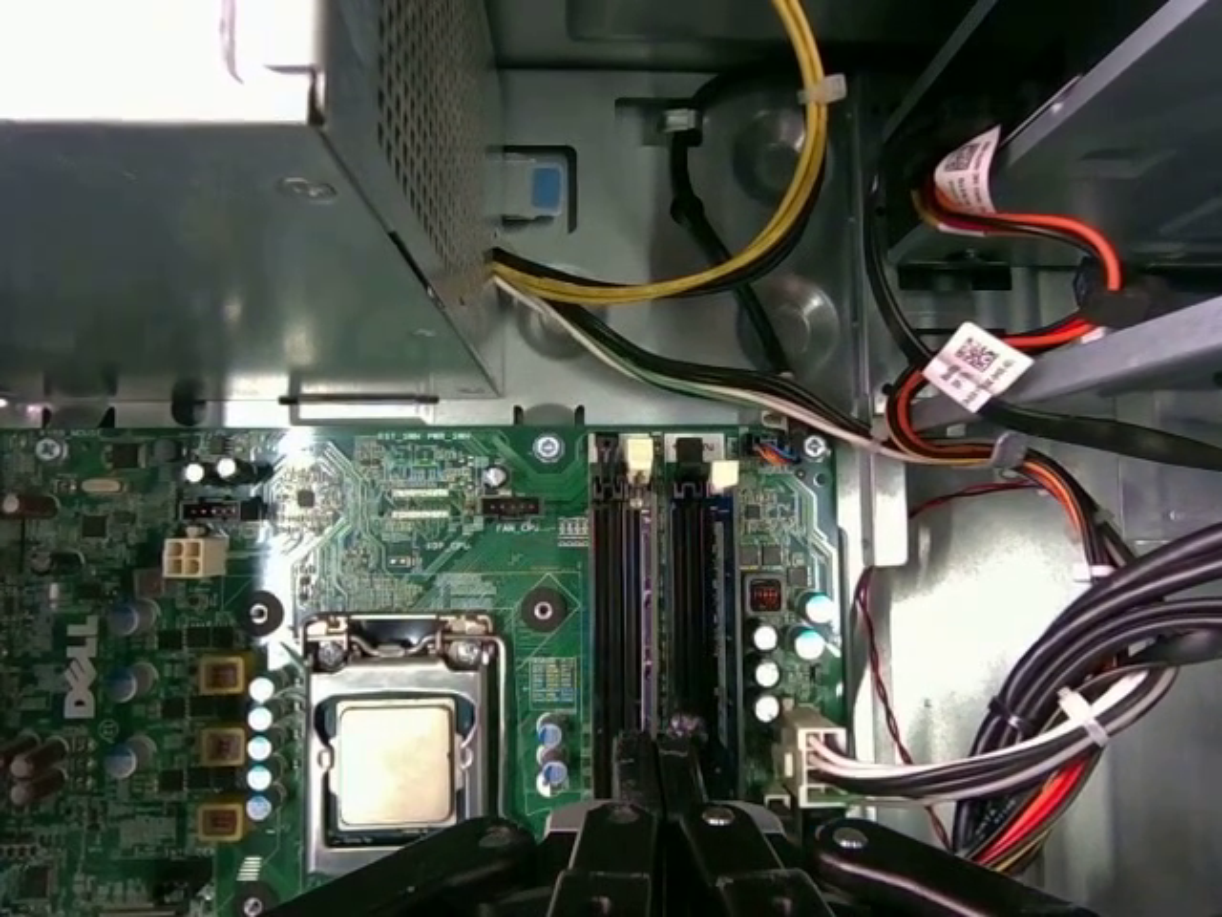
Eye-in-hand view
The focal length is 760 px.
**Question:** Seen through the front of a slide of this image, which side holds the square silver processor socket, left or right?
**Answer:** left

**Question:** If you cut the photo in half but wanted to keep the square silver processor socket, which half would you keep, right or left?
**Answer:** left

